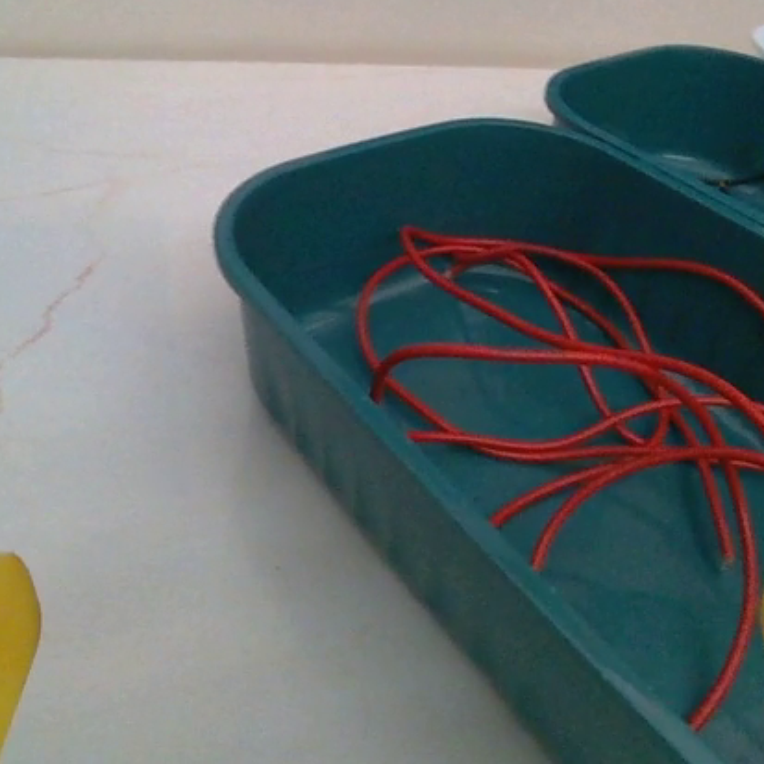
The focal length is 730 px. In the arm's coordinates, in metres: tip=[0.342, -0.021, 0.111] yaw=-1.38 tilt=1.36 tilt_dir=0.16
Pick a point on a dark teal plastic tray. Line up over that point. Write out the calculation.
Dark teal plastic tray: pixel (600, 644)
Going straight down, the gripper lands: below the picture
Offset right in the picture ~ 0.039 m
Offset up in the picture ~ 0.012 m
Picture right, in the arm's axes = (cos(yaw), sin(yaw)) = (cos(-1.38), sin(-1.38)) = (0.190, -0.982)
Picture up, in the arm's axes = (-sin(yaw), cos(yaw)) = (0.982, 0.190)
Move = offset right * picture right + offset up * picture up = 0.039 * (0.190, -0.982) + 0.012 * (0.982, 0.190) = (0.019, -0.036) m
Target = tip + move = (0.342, -0.021) + (0.019, -0.036) = (0.361, -0.057) m
Distance to move = sqrt(0.019**2 + (-0.036)**2) = 0.041 m
Lined up before the move (within 0.02 m)? 0.041 >= 0.02, so no
